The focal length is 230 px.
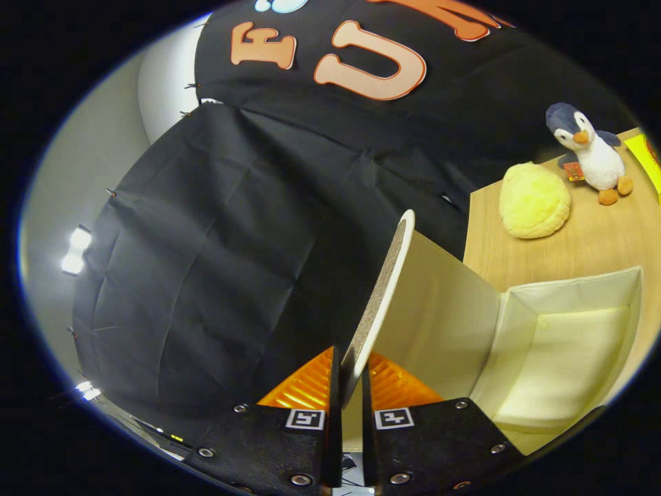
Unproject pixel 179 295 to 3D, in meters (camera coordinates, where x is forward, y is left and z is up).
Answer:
(0.683, 0.563, -0.189)

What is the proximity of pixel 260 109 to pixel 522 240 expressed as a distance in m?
1.15

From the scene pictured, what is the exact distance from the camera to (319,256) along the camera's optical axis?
85.1 centimetres

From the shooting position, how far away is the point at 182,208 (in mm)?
774

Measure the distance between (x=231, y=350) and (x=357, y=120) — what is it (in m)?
1.08

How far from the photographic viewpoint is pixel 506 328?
19.1 centimetres

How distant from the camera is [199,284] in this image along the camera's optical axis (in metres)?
0.71

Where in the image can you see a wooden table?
(596,237)

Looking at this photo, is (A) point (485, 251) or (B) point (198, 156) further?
(B) point (198, 156)

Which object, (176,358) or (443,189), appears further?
(443,189)

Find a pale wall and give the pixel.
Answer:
(107, 123)

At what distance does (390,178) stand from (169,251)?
0.93 m

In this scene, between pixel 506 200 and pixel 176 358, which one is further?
pixel 176 358

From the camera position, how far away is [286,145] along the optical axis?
88.7 centimetres

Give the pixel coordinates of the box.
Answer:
(562, 359)

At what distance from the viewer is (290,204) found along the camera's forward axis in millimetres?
865

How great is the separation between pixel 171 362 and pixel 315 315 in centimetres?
62.9

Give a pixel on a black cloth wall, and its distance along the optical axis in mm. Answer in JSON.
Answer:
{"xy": [231, 242], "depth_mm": 786}

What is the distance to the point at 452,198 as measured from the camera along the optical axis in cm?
82.5

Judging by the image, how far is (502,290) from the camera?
15.30 inches

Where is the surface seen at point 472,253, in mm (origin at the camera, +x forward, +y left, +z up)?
(524, -382, -15)
